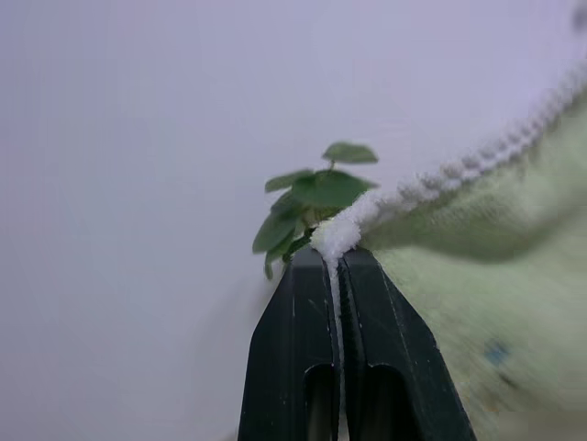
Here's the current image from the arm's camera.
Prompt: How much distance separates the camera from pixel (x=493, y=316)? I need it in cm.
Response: approximately 9.5 centimetres

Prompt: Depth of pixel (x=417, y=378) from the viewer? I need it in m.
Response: approximately 0.060 metres

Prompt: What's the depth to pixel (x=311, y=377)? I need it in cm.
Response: approximately 6.2 centimetres

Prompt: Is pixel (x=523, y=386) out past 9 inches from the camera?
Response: no

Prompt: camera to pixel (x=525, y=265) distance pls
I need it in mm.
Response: approximately 109 millimetres

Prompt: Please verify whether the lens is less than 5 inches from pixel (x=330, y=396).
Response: yes

